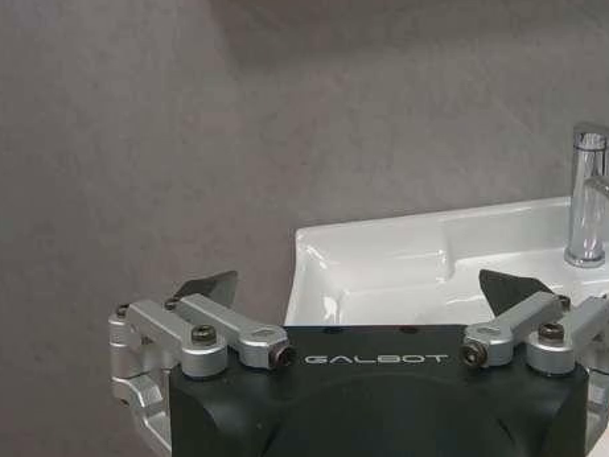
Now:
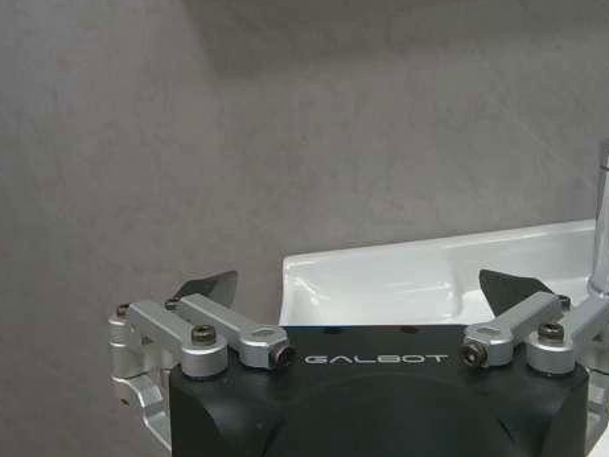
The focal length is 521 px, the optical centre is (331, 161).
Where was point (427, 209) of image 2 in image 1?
[423, 186]
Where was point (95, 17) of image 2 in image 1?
[133, 17]
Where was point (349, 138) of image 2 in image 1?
[355, 123]
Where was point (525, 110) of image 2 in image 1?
[509, 98]
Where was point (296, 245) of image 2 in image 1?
[307, 218]
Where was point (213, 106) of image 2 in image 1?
[235, 95]
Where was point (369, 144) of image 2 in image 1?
[372, 129]
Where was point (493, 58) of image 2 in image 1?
[481, 53]
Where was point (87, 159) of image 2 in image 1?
[123, 142]
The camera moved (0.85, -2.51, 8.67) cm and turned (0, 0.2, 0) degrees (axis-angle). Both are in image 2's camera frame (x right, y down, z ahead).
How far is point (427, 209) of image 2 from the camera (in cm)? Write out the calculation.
In image 1: (423, 186)
Lens distortion: small
Corrected for the turn = (423, 186) rotated by (0, -0.2, 0) degrees = (421, 186)
Shift in y = 186 - 209 = -23 px
Pixels from centre = 186 - 161 = 25 px
Depth = (focal length × move down - pixels from centre × move ahead) / shift = (521 × (-2.51) - 25 × 8.67) / (-23) = (-1307.71 - 216.75) / (-23) = -1524.46 / (-23) = 66.3 cm
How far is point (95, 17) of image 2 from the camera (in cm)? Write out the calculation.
In image 1: (133, 17)
Lens distortion: small
Corrected for the turn = (133, 17) rotated by (0, -0.2, 0) degrees = (131, 17)
Shift in x = 131 - 95 = 36 px
Pixels from centre = 131 - 331 = -200 px
Depth = (focal length × move right - pixels from centre × move ahead) / shift = (521 × 0.85 - (-200) × 8.67) / 36 = (442.85 - (-1734)) / 36 = 2176.85 / 36 = 60.5 cm
